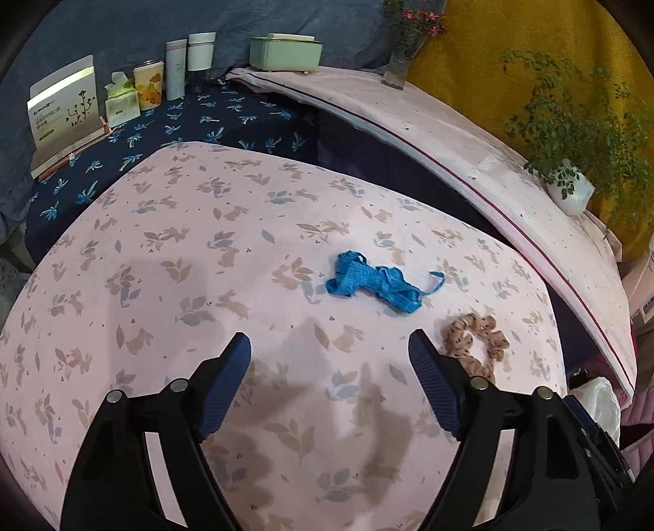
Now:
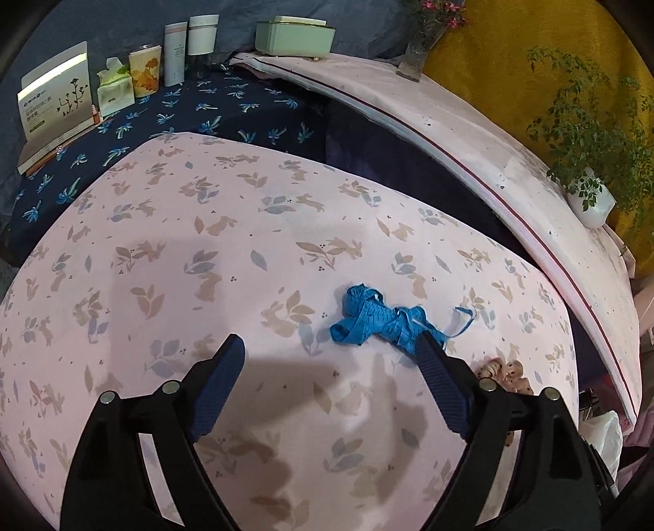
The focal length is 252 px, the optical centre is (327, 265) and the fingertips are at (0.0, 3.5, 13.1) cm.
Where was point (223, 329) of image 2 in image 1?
[242, 286]
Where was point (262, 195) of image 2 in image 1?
[267, 190]
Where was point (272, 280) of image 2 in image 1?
[279, 250]
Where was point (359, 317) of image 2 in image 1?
[348, 272]
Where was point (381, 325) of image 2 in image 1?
[366, 279]
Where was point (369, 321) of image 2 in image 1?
[356, 276]
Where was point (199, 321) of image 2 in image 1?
[222, 281]
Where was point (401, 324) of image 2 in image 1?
[382, 278]
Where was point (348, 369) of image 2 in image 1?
[341, 315]
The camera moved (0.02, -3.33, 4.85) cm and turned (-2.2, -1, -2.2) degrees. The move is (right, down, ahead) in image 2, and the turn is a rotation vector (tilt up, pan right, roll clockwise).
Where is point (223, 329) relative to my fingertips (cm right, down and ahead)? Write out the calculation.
Same point in image 1: (242, 286)
Lens distortion: too large to triangulate
Estimated depth ≈ 14.4 cm
Right of the camera ≈ -6.5 cm
Down from the camera ≈ 4.0 cm
Offset = (right, down, depth) - fingertips = (-6.5, 4.0, 14.4) - (0.0, 3.5, 13.1) = (-6.5, 0.5, 1.3) cm
Between the fingers? no
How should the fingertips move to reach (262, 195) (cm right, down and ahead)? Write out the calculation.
Same point in image 1: (267, 190)
Lens distortion: too large to triangulate
Estimated depth ≈ 22.2 cm
Right of the camera ≈ -6.1 cm
Down from the camera ≈ -6.4 cm
Offset = (right, down, depth) - fingertips = (-6.1, -6.4, 22.2) - (0.0, 3.5, 13.1) = (-6.1, -9.9, 9.1) cm
Between the fingers? no
